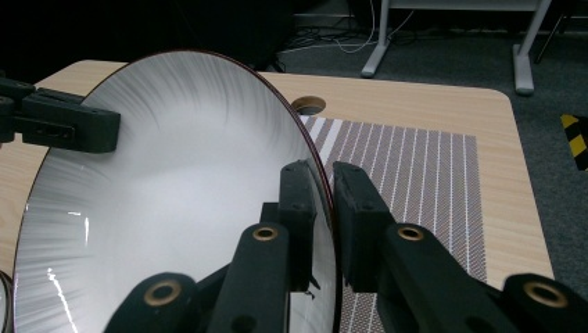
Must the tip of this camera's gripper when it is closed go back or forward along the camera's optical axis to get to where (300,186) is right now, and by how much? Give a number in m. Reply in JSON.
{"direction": "back", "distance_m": 0.024}

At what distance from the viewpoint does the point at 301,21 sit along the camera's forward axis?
223.5 cm

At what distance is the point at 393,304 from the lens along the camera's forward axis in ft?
0.225

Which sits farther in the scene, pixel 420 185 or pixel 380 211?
pixel 420 185

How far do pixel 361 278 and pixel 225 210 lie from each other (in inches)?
3.31

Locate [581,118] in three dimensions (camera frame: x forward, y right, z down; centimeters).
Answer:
(126.2, 121.9, -20.5)

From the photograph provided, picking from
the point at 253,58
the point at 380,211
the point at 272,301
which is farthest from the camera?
the point at 253,58

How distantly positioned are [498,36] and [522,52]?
366 mm

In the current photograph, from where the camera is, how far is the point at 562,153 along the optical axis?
3.745 feet

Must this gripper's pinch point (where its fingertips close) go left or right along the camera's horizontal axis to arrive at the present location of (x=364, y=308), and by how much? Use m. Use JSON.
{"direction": "right", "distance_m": 0.043}

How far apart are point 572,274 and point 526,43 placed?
1.260m

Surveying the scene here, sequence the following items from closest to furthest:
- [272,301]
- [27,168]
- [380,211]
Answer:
1. [272,301]
2. [380,211]
3. [27,168]

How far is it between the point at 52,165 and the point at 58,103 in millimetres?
37

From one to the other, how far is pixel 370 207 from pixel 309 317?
0.040m

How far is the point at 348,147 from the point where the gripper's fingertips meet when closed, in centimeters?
24.1

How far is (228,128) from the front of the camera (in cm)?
14.5

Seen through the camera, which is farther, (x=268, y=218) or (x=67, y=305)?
(x=67, y=305)

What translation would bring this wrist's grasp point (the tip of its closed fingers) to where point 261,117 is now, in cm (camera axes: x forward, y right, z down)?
(1.5, -2.2, -2.9)

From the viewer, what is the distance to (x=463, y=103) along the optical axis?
383 millimetres

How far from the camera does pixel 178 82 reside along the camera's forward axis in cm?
14.5

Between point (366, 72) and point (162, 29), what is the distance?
1.085 metres

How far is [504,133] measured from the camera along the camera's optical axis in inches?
13.16

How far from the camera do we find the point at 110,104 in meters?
0.161

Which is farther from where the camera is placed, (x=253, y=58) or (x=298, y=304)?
(x=253, y=58)

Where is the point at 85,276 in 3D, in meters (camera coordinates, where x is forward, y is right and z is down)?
(0.157, -0.109, 0.058)

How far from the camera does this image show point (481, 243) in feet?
0.801

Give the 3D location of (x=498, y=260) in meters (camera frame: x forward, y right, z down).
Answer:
(0.233, 0.161, 0.072)
